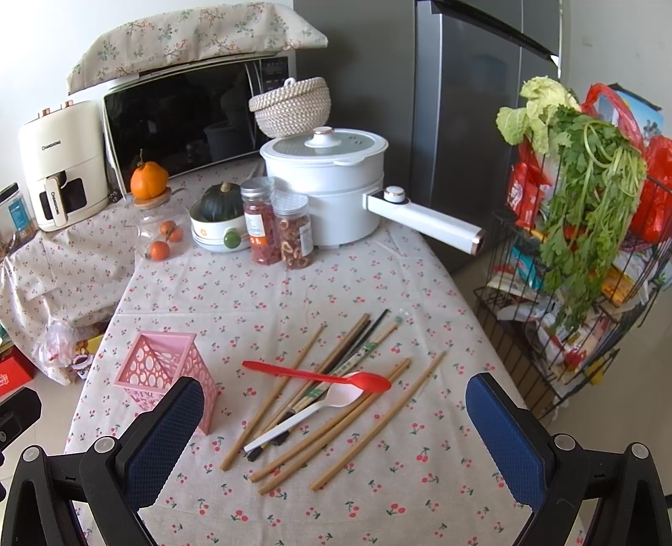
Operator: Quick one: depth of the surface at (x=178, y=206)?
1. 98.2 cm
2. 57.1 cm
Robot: 2
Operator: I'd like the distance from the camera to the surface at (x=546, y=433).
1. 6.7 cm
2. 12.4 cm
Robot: 1
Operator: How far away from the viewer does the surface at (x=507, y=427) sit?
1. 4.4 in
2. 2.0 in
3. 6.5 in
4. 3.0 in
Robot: 4
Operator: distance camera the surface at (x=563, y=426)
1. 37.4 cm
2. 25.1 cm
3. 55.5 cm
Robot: 3
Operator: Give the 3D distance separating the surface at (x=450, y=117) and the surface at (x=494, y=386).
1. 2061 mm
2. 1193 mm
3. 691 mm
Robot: 3
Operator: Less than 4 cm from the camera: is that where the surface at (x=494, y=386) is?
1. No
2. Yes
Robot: 1
